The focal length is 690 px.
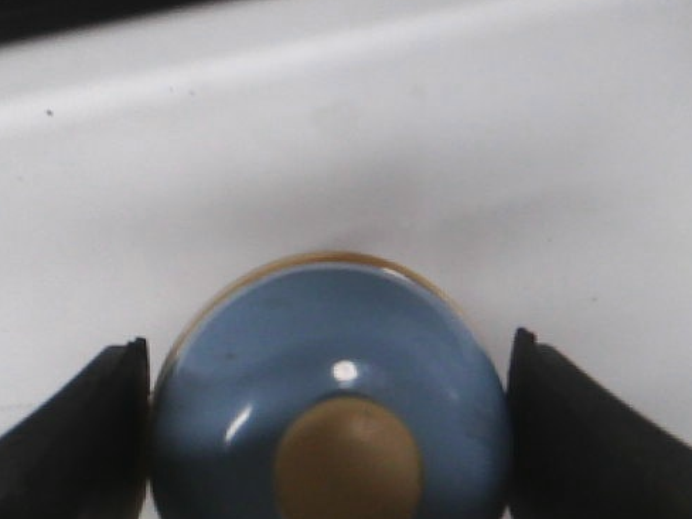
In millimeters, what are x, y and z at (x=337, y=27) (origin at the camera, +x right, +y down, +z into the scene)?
(-2, -65, 191)

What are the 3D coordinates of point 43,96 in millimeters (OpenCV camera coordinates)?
(-81, -44, 183)

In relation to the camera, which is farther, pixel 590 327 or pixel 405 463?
pixel 590 327

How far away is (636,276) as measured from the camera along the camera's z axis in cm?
19.4

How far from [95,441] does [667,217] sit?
0.16 meters

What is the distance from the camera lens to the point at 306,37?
0.19 m

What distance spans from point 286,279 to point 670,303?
13.4 cm

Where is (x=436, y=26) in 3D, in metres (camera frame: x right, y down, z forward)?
(0.025, -0.065, 0.193)

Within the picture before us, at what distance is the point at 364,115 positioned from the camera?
0.625 ft

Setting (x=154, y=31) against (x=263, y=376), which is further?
(x=154, y=31)

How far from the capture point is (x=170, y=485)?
0.321 feet

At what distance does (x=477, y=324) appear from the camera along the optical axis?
19.0 centimetres

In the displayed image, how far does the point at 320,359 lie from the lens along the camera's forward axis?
9.6 centimetres

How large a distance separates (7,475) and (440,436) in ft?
0.18

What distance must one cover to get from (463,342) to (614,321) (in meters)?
0.10

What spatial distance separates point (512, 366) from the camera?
115 millimetres

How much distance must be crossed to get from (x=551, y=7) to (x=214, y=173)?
10.5 cm

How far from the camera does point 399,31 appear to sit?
0.19m

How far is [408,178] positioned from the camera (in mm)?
191

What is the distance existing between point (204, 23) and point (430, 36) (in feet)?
0.21

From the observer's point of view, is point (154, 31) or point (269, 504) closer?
point (269, 504)
